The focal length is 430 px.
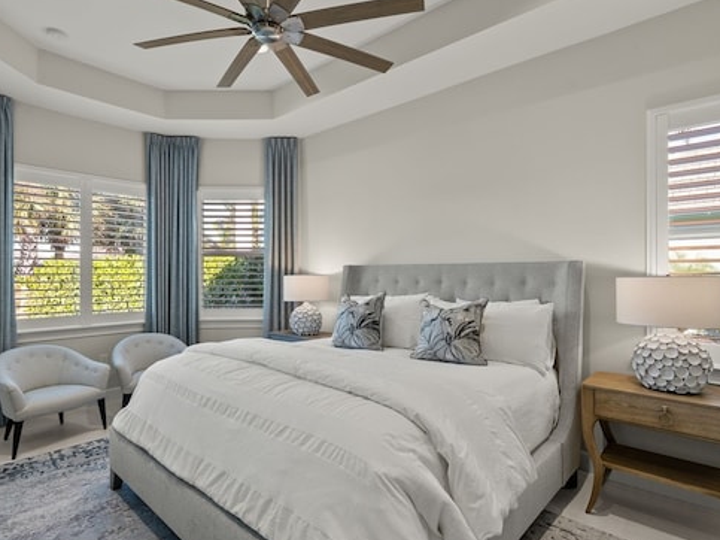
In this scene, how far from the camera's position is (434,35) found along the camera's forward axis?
312cm

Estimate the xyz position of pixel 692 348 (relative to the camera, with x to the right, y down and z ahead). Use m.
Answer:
(1.72, 0.41, 2.29)

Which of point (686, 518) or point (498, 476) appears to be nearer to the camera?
point (498, 476)

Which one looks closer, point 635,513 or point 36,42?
point 635,513

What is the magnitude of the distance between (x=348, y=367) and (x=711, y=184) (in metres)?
2.34

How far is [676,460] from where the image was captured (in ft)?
8.10

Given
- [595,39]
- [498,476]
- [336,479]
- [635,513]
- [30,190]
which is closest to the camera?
[336,479]

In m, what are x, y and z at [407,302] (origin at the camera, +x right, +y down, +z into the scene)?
(0.37, 0.26, 3.44)

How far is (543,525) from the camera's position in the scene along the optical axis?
229 cm

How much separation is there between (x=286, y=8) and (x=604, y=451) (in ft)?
9.67

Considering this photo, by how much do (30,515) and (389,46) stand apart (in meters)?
3.84

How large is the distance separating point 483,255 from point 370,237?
1.22 m

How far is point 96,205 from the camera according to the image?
4434 millimetres

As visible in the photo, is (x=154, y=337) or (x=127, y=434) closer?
(x=127, y=434)

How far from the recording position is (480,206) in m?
3.54

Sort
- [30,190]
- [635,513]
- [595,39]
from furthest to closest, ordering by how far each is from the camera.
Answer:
[30,190], [595,39], [635,513]

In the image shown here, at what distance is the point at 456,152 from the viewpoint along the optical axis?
12.1ft

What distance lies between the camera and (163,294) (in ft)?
15.4

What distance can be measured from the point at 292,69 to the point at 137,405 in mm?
2183

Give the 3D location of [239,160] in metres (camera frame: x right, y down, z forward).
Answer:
(-1.42, -1.27, 5.04)

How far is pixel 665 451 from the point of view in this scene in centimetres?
265

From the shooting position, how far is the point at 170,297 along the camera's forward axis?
4.75m

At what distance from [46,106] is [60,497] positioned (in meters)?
3.46
